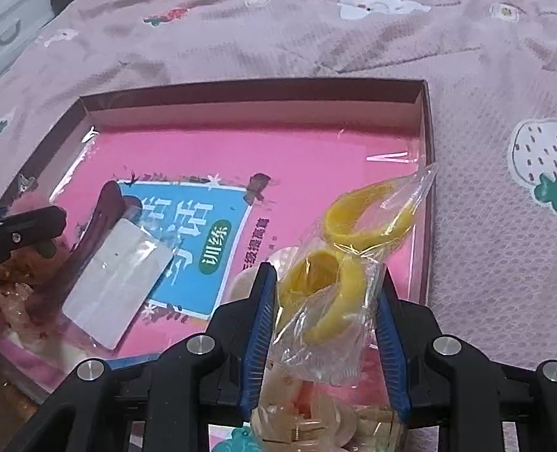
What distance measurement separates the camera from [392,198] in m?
0.139

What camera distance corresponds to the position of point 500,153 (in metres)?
0.182

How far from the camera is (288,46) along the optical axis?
30.4 centimetres

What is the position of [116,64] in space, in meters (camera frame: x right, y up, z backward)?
(-0.191, 0.177, -0.365)

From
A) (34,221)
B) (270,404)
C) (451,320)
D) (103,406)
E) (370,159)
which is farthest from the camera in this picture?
(370,159)

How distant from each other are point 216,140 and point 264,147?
41 millimetres

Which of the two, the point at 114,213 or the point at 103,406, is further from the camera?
the point at 114,213

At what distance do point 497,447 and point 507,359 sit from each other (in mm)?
106

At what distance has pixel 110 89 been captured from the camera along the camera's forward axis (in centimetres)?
34.7

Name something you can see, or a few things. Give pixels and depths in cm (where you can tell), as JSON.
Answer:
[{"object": "blue printed card", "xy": [187, 246], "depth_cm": 21.3}, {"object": "clear sleeve", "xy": [116, 288]}, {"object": "dark red hair clip", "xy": [100, 221], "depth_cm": 22.3}]

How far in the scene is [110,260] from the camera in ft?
0.653

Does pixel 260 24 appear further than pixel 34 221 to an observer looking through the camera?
Yes

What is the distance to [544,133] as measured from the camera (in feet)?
0.586

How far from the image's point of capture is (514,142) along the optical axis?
0.600ft

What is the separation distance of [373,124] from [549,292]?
151mm

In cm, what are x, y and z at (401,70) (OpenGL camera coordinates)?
(9.3, 11.9, -25.4)

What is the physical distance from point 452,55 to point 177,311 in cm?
27.3

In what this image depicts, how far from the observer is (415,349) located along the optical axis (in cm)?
7.6
